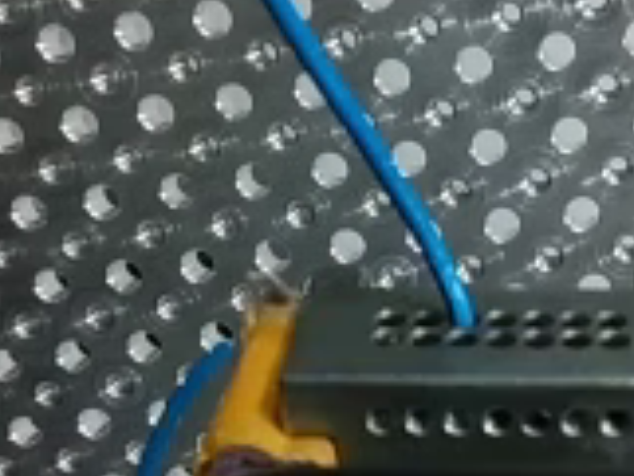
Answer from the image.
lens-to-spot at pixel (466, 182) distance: 31.9cm.
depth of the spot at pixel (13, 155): 34.9cm.
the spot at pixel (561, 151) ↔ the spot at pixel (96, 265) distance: 13.7cm.
